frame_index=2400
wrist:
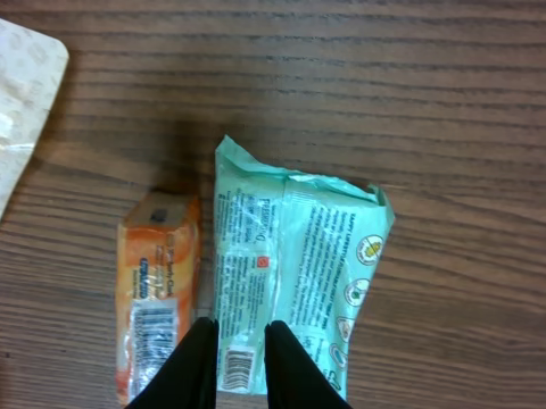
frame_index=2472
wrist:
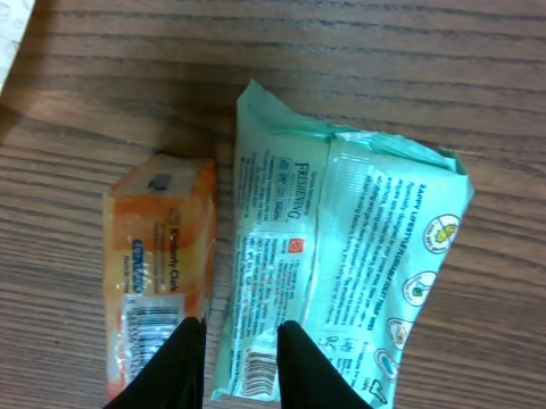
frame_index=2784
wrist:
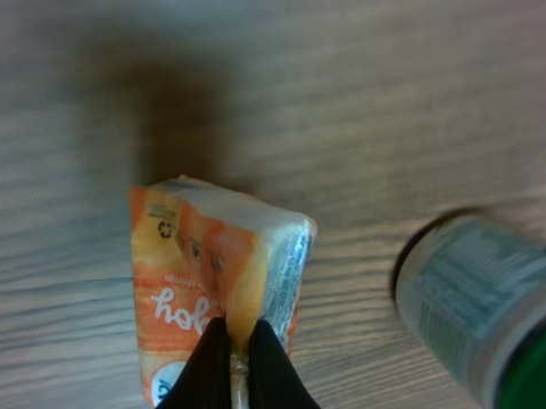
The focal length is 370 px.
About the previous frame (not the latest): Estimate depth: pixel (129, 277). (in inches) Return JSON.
{"result_in": 4}
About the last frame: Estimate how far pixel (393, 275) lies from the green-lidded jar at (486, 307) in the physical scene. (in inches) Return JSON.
{"result_in": 2}
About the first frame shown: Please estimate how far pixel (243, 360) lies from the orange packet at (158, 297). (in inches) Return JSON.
{"result_in": 3}
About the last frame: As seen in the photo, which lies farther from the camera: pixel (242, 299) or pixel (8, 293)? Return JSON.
{"result": "pixel (8, 293)"}
